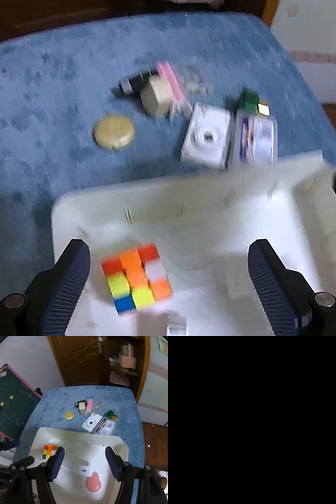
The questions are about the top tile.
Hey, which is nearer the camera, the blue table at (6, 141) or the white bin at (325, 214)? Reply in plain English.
Between the blue table at (6, 141) and the white bin at (325, 214), the one more in the foreground is the white bin.
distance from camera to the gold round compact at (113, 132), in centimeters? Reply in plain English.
In this image, the depth of the gold round compact at (113, 132) is roughly 35.3 centimeters.
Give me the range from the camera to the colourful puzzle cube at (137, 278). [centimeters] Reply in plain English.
The depth of the colourful puzzle cube at (137, 278) is 23.7 centimeters.
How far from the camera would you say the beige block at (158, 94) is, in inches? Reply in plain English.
From the viewpoint of this photo, the beige block at (158, 94) is 13.3 inches away.
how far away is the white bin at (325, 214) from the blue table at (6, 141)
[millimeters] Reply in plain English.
The straight-line distance between the blue table at (6, 141) and the white bin at (325, 214) is 439 millimeters.
